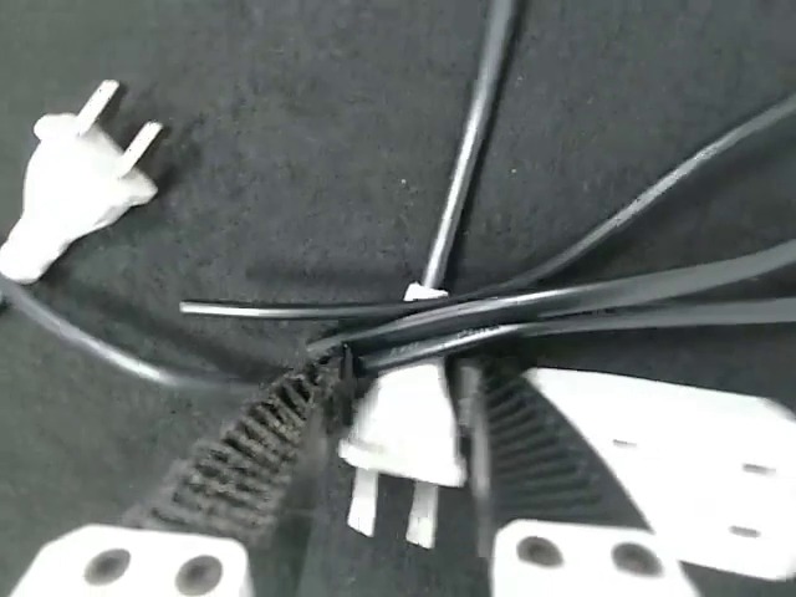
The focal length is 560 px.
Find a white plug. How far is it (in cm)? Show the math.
Pixel: (83, 180)
Opposite edges: (34, 133), (101, 227)
Span in pixels = √((101 − 34)² + (227 − 133)²) = 115 px
True span ≈ 2.7 cm
Distance = focal length × true span / span in pixels = 560 × 2.7 / 115 = 13.1 cm
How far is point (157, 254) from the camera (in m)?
0.13
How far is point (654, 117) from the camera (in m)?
0.11
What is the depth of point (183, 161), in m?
0.13
